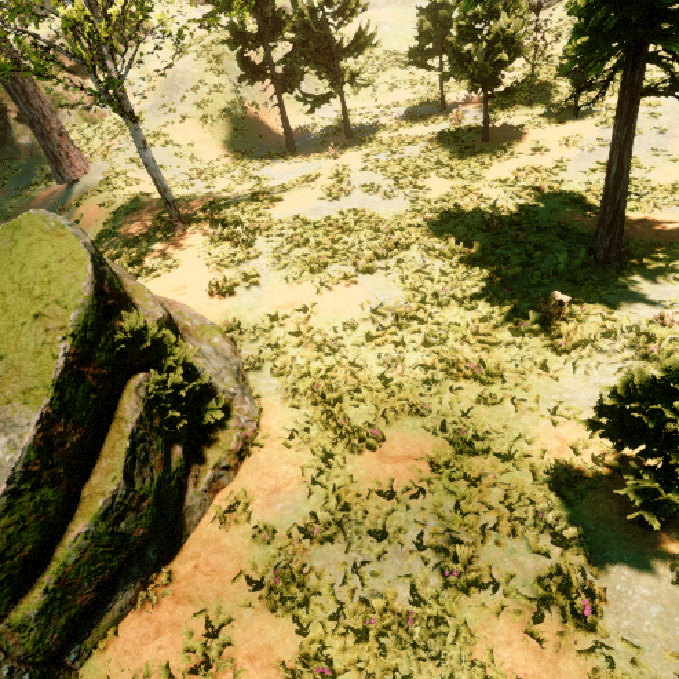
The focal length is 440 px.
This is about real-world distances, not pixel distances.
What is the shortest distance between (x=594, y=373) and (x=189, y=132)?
24889mm

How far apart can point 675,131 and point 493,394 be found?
1694 centimetres

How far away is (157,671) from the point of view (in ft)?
19.7

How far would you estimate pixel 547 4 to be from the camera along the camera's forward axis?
31578 mm

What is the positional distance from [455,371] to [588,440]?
2764mm

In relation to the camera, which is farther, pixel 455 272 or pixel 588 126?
pixel 588 126

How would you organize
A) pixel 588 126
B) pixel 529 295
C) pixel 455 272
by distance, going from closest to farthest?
pixel 529 295, pixel 455 272, pixel 588 126

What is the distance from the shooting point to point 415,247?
13.7m

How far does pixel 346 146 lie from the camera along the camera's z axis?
24.0 metres

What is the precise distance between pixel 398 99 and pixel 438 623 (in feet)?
99.6

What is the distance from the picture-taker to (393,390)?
9.70 m

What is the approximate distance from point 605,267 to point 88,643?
13.3 m

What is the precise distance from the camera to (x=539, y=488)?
7401 millimetres

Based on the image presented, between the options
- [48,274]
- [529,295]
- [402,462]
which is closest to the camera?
[48,274]

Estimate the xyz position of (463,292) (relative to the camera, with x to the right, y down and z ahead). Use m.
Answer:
(3.14, -1.18, 11.70)

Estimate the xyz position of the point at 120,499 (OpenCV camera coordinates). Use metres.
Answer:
(-3.11, 2.27, 5.93)

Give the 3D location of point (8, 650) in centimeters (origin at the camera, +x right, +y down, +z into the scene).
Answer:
(-432, 407, 528)

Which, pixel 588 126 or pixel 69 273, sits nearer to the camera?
pixel 69 273

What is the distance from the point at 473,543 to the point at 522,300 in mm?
6324

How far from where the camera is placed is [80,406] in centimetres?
573

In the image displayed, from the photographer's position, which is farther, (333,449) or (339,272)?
(339,272)

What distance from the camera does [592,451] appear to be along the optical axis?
7814 mm

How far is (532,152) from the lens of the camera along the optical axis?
18.3 m
